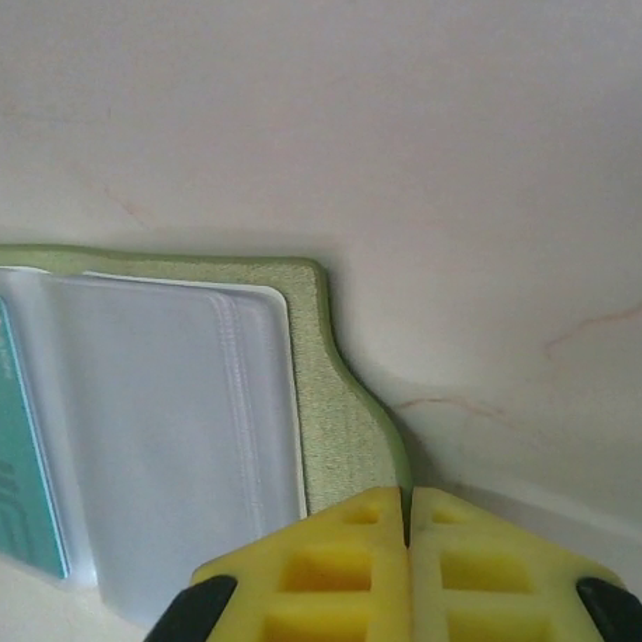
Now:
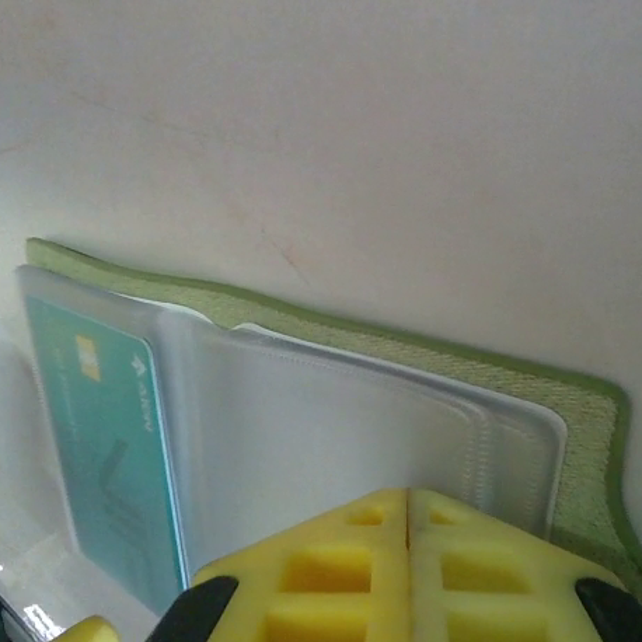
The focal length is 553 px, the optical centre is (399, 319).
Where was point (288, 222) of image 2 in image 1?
[123, 178]
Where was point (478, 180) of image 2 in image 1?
[246, 120]
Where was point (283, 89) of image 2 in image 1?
[108, 73]
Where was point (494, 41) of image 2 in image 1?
[240, 20]
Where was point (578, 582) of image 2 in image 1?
on the gripper
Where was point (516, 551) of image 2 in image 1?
on the gripper
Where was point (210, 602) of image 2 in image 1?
on the gripper
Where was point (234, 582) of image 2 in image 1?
on the gripper
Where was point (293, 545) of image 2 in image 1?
on the gripper
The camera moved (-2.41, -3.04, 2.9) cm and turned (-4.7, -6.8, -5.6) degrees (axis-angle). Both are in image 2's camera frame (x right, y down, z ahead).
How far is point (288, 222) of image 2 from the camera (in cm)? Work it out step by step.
Same point in image 1: (123, 178)
Lens distortion: small
Without the rotation = (123, 178) rotated by (4.7, 6.8, 5.6) degrees = (211, 114)
Shift in y = 114 - 222 = -108 px
Pixels from centre = 114 - 319 = -205 px
Depth = (focal length * move down - pixels from centre * move ahead) / shift = (553 * (-3.04) - (-205) * 2.9) / (-108) = (-1681.12 - (-594.5)) / (-108) = -1086.62 / (-108) = 10.1 cm
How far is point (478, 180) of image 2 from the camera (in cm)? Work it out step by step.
Same point in image 1: (246, 120)
Lens distortion: small
Without the rotation = (246, 120) rotated by (4.7, 6.8, 5.6) degrees = (333, 61)
Shift in x = 333 - 478 = -145 px
Pixels from centre = 333 - 399 = -66 px
Depth = (focal length * move right - pixels from centre * move ahead) / shift = (553 * (-2.41) - (-66) * 2.9) / (-145) = (-1332.73 - (-191.4)) / (-145) = -1141.33 / (-145) = 7.9 cm
